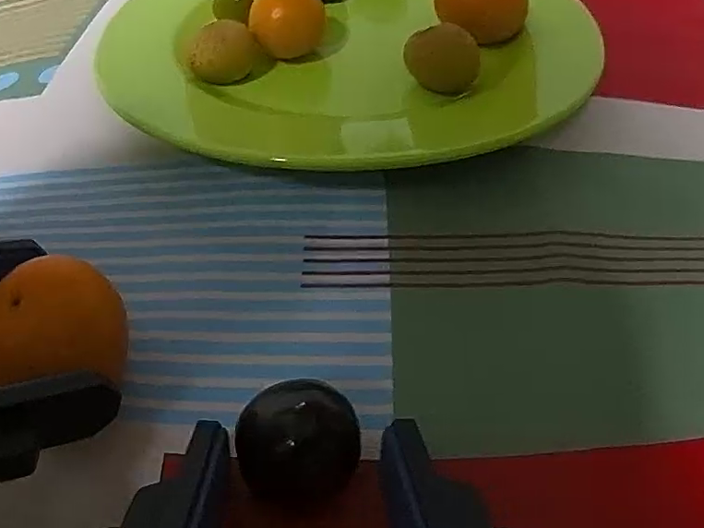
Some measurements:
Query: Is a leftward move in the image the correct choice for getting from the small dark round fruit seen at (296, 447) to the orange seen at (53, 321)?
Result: yes
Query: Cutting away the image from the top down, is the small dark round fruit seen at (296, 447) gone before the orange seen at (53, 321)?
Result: no
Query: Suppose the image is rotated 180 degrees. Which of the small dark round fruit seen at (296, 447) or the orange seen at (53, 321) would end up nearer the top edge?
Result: the small dark round fruit
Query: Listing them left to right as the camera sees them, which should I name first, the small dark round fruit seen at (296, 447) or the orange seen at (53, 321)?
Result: the orange
